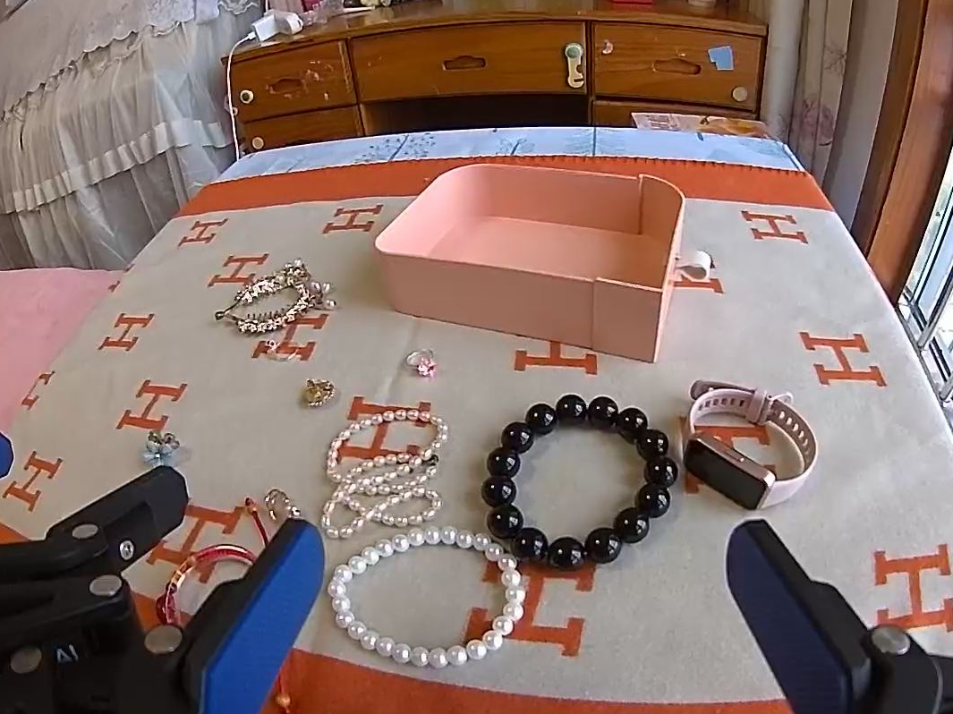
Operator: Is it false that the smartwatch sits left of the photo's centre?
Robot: yes
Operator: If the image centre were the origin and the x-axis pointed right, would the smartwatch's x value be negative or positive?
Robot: positive
